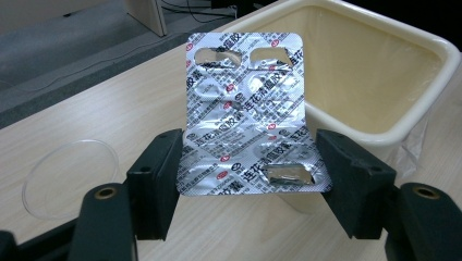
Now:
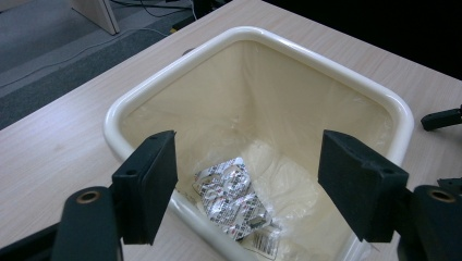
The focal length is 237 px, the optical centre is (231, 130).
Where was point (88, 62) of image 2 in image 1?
[138, 59]
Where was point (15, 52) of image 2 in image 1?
[79, 48]
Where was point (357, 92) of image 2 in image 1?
[409, 43]
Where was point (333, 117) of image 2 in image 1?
[384, 71]
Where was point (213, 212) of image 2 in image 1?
hidden
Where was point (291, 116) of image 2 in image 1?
[344, 76]
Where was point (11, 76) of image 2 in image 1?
[74, 68]
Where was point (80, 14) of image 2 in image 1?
[133, 18]
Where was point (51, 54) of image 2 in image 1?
[107, 51]
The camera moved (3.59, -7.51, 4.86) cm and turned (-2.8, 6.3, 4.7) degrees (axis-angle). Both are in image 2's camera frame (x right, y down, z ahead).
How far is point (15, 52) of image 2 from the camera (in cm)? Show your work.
In image 1: (79, 48)
Lens distortion: small
Corrected for the turn = (79, 48) rotated by (2.8, -6.3, -4.7) degrees = (28, 42)
Shift in x = 28 - 15 = 13 px
Pixels from centre = 28 - 231 = -203 px
Depth = (focal length × move right - pixels from centre × move ahead) / shift = (237 × 3.59 - (-203) × 4.86) / 13 = (850.83 - (-986.58)) / 13 = 1837.41 / 13 = 141.3 cm
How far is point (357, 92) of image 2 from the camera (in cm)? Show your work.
In image 1: (409, 43)
Lens distortion: small
Corrected for the turn = (409, 43) rotated by (2.8, -6.3, -4.7) degrees = (367, 24)
Shift in y = 24 - 92 = -68 px
Pixels from centre = 24 - 130 = -106 px
Depth = (focal length × move down - pixels from centre × move ahead) / shift = (237 × (-7.51) - (-106) × 4.86) / (-68) = (-1779.87 - (-515.16)) / (-68) = -1264.71 / (-68) = 18.6 cm
